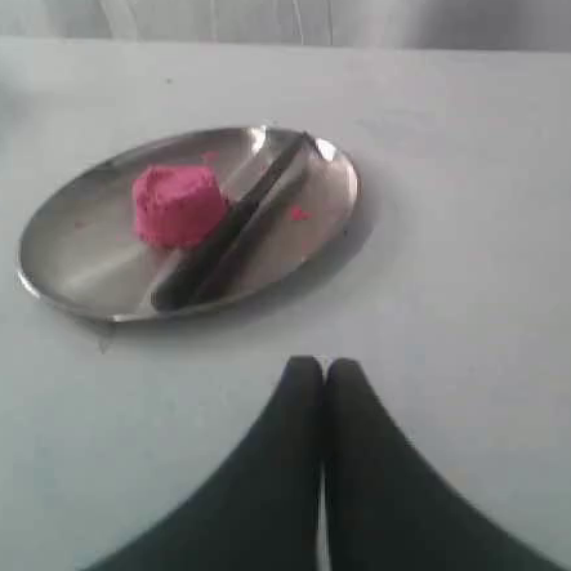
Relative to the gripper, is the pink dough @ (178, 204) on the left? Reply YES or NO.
YES

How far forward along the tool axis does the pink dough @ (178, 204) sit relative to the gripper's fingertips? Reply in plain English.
The fingertips would draw even with the pink dough @ (178, 204) after a forward move of 32.2 centimetres.

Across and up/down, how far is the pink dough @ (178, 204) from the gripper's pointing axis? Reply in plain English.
To center the pink dough @ (178, 204) on the tool axis, the gripper moves 9.5 centimetres to the left and 6.4 centimetres down.

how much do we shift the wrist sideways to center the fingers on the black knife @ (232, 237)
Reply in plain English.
Laterally, the black knife @ (232, 237) lies away from the gripper tips by 5.9 centimetres to the left.

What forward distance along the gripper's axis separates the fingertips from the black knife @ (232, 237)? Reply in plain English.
The fingertips would draw even with the black knife @ (232, 237) after a forward move of 32.5 centimetres.

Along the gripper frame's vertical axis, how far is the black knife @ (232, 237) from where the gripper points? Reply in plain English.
The up/down move of the end effector in its own frame that lines it up with the black knife @ (232, 237) is 9.0 centimetres down.

